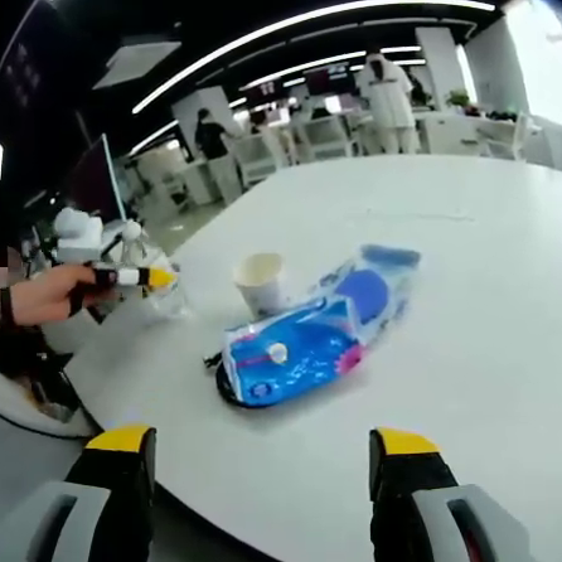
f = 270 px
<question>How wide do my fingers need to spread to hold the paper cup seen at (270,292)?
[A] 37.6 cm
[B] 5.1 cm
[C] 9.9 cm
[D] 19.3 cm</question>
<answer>B</answer>
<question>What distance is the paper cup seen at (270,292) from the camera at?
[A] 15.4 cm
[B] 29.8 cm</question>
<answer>B</answer>
